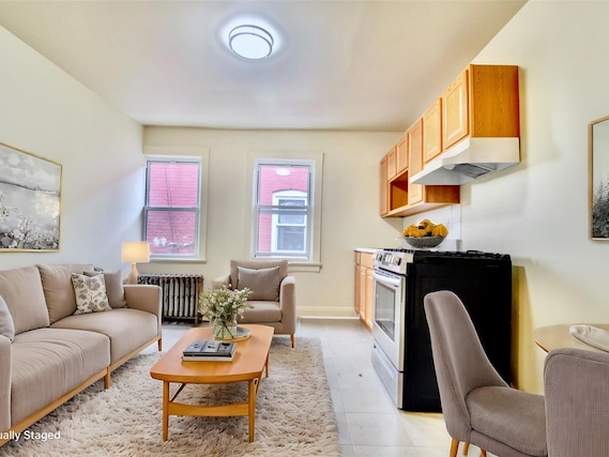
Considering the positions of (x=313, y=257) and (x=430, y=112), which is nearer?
(x=430, y=112)

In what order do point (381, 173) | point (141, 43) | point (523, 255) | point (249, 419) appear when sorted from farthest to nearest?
1. point (381, 173)
2. point (141, 43)
3. point (523, 255)
4. point (249, 419)

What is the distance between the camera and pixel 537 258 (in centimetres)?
201

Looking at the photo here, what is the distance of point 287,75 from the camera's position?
124 inches

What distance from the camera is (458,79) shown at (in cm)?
240

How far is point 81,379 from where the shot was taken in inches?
83.0

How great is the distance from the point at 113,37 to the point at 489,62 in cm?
294

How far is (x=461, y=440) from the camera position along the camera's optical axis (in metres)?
1.31

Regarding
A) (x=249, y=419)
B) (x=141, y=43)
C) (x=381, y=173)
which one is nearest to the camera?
(x=249, y=419)

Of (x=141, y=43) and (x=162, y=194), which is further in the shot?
(x=162, y=194)

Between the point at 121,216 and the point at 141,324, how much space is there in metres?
1.90

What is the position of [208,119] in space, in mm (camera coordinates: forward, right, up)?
(4428, -1265, 1433)

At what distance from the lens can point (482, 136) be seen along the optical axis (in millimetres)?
2225

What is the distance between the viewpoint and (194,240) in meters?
4.83

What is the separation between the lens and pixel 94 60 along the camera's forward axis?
301cm

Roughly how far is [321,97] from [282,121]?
3.05 feet

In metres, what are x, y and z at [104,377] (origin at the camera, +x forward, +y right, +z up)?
(2.41, -1.43, -1.06)

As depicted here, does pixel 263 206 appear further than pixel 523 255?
Yes

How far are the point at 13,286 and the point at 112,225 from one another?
71.8 inches

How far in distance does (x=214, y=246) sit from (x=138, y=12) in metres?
3.00

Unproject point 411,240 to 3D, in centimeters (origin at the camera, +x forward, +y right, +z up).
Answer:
(304, 97, -11)

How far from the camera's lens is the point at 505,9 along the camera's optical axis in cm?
223

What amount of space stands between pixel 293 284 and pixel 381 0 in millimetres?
2492
